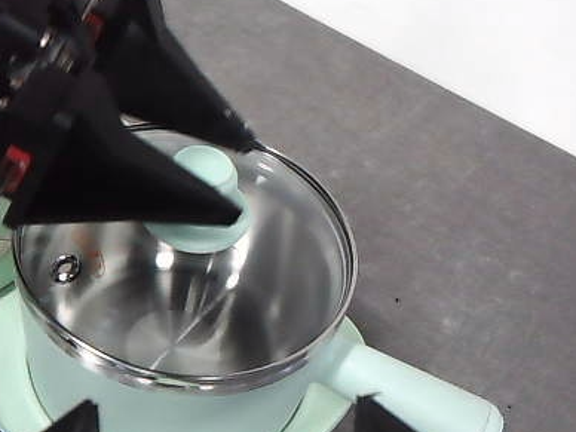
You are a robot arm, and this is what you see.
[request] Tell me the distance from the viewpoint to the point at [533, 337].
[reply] 50.2 centimetres
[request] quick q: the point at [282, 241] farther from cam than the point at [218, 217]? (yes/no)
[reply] yes
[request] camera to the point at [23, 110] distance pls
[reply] 20.2 centimetres
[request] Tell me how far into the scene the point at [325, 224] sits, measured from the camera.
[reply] 33.0 centimetres
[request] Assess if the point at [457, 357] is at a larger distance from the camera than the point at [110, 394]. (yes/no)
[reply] yes
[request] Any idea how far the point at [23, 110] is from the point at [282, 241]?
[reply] 15.8 centimetres
